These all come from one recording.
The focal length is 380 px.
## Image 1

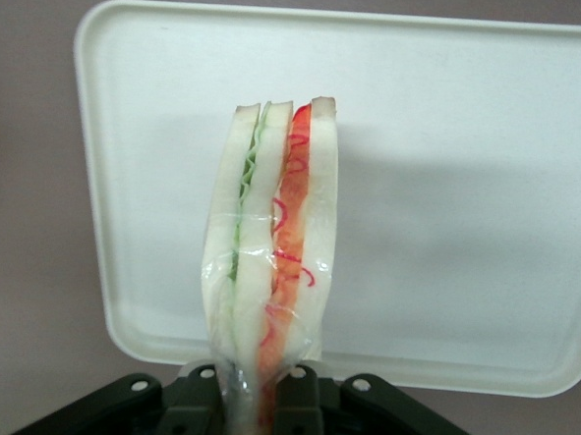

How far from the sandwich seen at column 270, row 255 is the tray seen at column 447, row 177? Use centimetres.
17.4
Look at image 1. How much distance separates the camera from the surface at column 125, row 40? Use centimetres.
24.6
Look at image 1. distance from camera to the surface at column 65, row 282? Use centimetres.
31.0
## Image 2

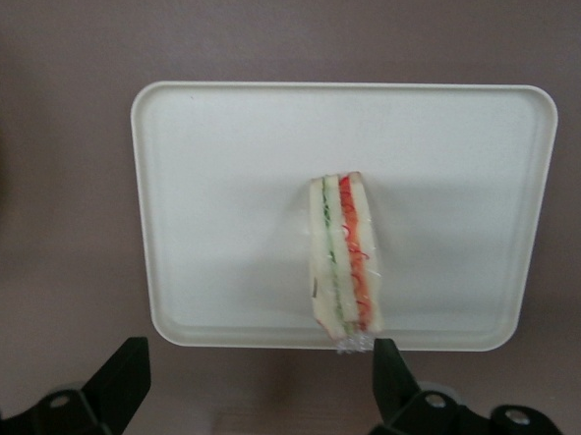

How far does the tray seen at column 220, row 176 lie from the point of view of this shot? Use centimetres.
36.4
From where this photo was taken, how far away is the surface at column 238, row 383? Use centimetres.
42.9
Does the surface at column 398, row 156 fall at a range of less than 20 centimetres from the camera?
No.
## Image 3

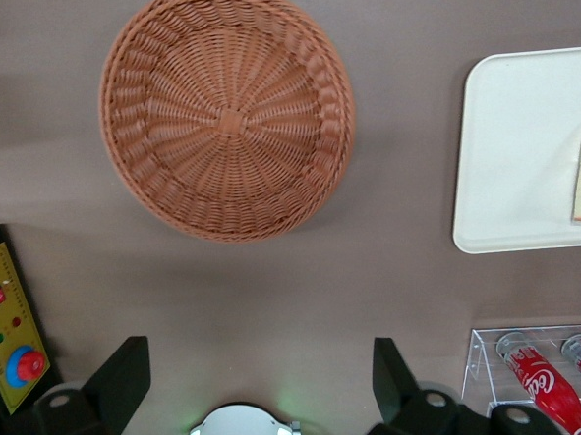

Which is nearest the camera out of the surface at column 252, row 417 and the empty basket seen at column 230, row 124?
empty basket seen at column 230, row 124
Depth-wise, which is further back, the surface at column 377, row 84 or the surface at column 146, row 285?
surface at column 146, row 285
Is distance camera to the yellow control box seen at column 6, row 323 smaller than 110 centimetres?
Yes.
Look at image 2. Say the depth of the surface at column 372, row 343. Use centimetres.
29.4
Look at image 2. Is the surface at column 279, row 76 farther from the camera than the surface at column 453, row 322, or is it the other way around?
surface at column 453, row 322
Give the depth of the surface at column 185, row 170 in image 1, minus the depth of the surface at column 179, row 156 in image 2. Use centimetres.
-8.8
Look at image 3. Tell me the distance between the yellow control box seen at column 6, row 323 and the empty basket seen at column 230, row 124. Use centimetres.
42.6
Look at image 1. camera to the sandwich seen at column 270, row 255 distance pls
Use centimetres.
13.4
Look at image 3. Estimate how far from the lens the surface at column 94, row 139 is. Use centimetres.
50.0
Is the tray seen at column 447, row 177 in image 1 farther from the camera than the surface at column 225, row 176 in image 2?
No.
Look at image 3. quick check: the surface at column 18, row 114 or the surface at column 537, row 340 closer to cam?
surface at column 18, row 114
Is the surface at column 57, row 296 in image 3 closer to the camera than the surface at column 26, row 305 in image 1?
No.
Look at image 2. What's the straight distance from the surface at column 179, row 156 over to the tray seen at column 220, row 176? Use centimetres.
4.3
